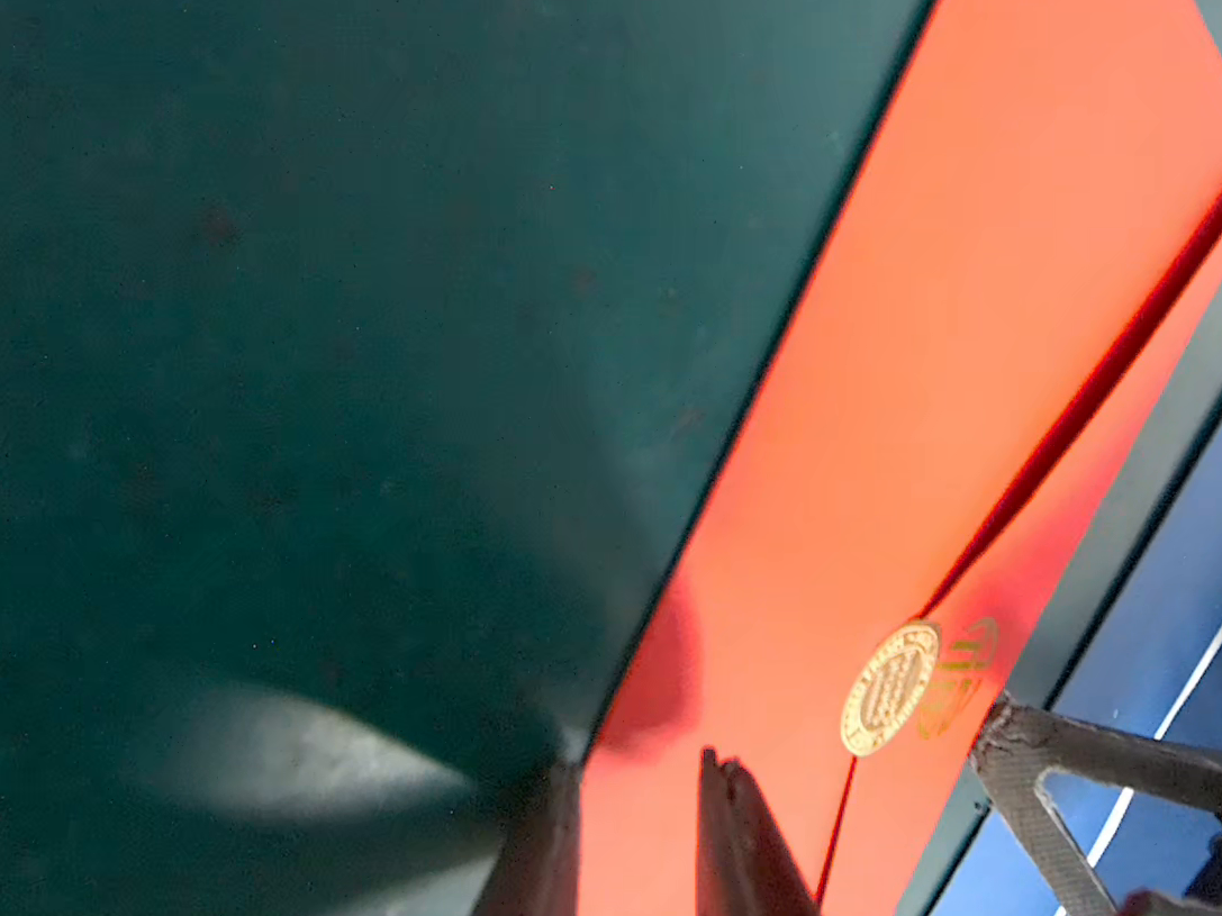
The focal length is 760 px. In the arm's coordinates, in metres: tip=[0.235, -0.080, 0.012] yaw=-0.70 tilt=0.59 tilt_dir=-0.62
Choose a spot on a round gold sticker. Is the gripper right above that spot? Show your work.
Round gold sticker: at (887, 691)
Spot straight below the gripper: (625, 769)
Offset right in the picture ≈ 0.054 m
Offset up in the picture ≈ -0.017 m, ignoring height (the point only appears above the landing spot because of the viewpoint)
Picture right, in the arm's axes = (cos(yaw), sin(yaw)) = (cos(-0.70), sin(-0.70)) = (0.765, -0.644)
Picture up, in the arm's axes = (-sin(yaw), cos(yaw)) = (0.644, 0.765)
Move = offset right × picture right + offset up × picture up = 0.054 × (0.765, -0.644) + (-0.017) × (0.644, 0.765) = (0.030, -0.048) m
Goal = tip + move = (0.235, -0.080) + (0.030, -0.048) = (0.265, -0.128) m
Length of the move = √(0.030² + (-0.048)²) = 0.057 m
Lined up (within 0.02 m)? 0.057 ≥ 0.02, so no
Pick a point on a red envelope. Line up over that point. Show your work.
Red envelope: at (1059, 190)
Spot straight below the gripper: (625, 769)
Offset right in the picture ≈ 0.078 m
Offset up in the picture ≈ 0.061 m
Picture right, in the arm's axes = (cos(yaw), sin(yaw)) = (cos(-0.70), sin(-0.70)) = (0.765, -0.644)
Picture up, in the arm's axes = (-sin(yaw), cos(yaw)) = (0.644, 0.765)
Move = offset right × picture right + offset up × picture up = 0.078 × (0.765, -0.644) + 0.061 × (0.644, 0.765) = (0.099, -0.004) m
Goal = tip + move = (0.235, -0.080) + (0.099, -0.004) = (0.334, -0.084) m
Length of the move = √(0.099² + (-0.004)²) = 0.099 m
Lined up before moving (within 0.02 m)? 0.099 ≥ 0.02, so no
